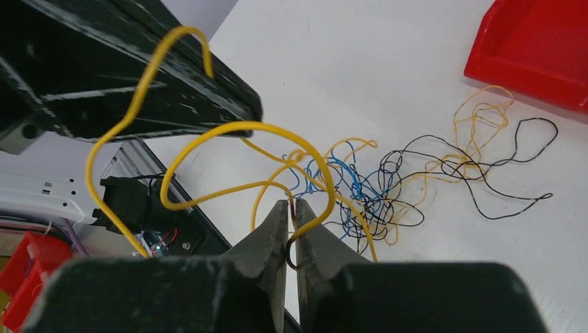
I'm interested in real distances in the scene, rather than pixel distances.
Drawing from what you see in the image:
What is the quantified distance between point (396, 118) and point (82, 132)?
37.4 centimetres

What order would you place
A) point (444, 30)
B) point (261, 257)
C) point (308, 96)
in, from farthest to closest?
point (308, 96)
point (444, 30)
point (261, 257)

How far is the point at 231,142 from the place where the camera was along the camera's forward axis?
0.566 metres

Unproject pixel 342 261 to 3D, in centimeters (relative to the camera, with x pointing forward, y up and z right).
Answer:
(7.5, -2.3, 1.2)

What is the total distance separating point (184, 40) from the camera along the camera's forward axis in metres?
0.115

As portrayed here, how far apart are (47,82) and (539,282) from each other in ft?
1.316

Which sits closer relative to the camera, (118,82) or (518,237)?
(118,82)

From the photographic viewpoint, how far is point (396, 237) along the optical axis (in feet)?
1.199

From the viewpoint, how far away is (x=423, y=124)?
39.5cm

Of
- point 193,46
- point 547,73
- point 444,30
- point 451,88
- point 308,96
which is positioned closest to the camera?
point 193,46

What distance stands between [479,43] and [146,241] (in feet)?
1.990

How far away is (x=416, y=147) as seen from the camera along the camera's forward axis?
0.389m

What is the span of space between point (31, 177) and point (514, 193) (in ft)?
1.975

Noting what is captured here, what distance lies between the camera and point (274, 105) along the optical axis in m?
0.540

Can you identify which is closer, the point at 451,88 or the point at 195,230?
the point at 451,88

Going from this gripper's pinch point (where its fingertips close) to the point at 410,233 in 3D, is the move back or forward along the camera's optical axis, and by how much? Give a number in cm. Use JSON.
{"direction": "forward", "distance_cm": 20.9}

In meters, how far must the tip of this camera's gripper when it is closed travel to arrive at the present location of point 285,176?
0.329

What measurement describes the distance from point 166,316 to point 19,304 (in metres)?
0.834

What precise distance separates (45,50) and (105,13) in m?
0.031

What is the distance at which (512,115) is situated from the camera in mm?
345

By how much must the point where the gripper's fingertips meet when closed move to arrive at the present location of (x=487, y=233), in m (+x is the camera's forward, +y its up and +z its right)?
(0.171, -0.052, 0.209)

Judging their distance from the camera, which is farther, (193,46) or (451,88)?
(451,88)

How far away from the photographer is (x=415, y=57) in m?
0.433

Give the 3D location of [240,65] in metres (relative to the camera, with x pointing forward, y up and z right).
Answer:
(0.628, 0.218, -0.113)

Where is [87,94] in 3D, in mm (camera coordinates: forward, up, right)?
(123, 31, -86)

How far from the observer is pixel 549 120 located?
0.326 metres

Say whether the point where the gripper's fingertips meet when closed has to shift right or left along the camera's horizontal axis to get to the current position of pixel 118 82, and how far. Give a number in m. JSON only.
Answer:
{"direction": "left", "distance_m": 0.070}
